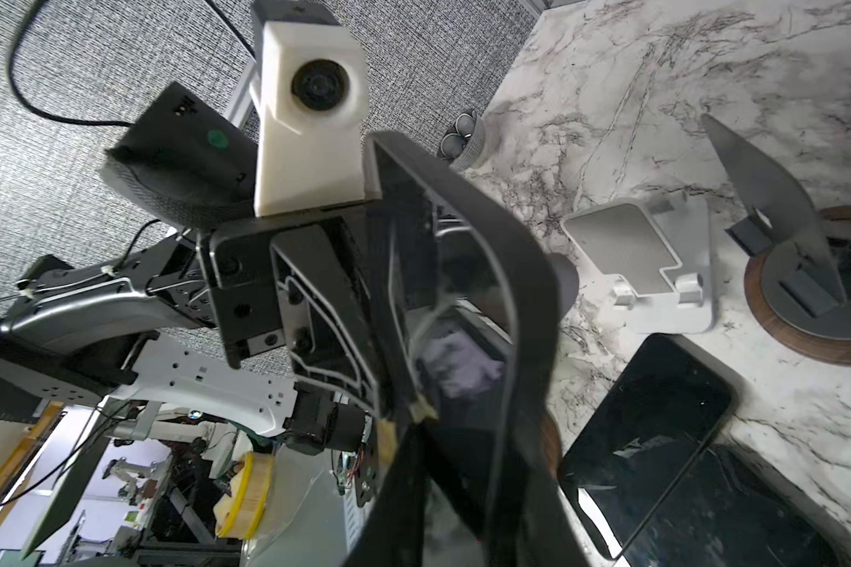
Guess how far the phone seen at <667, 405> is from the lens. Answer: approx. 0.264 m
How long does the phone seen at <667, 405> measure from end to end? Answer: approx. 0.145 m
I want to know how far the white stand seen at <645, 243> is from the camera. Answer: approx. 0.260 m
